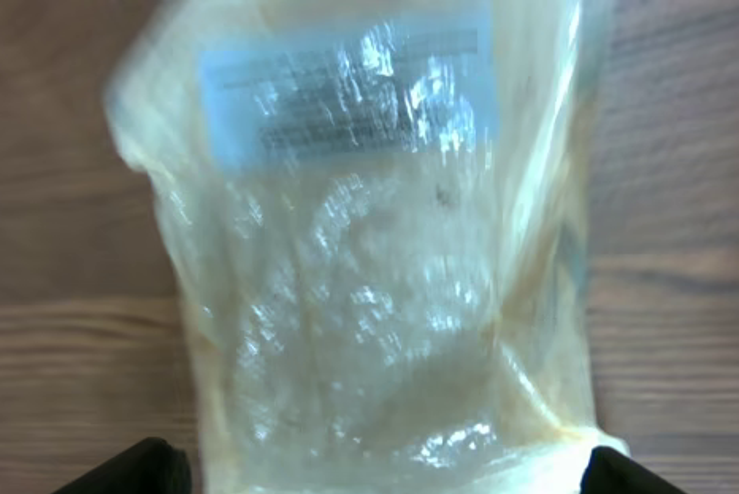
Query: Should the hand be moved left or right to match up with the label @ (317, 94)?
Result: Left
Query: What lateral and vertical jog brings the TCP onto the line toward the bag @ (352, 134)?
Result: 6 millimetres left, 49 millimetres up
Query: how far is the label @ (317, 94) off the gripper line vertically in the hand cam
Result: 59 millimetres up
